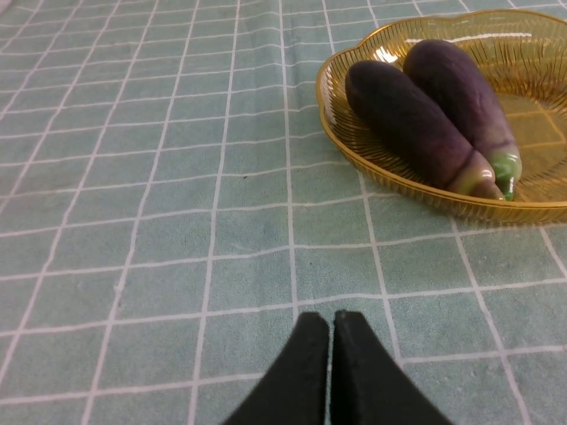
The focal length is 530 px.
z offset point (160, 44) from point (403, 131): 20.5 centimetres
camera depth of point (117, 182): 37.2 centimetres
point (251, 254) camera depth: 30.6 centimetres
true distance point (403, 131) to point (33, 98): 33.0 centimetres
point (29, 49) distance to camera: 56.6 centimetres
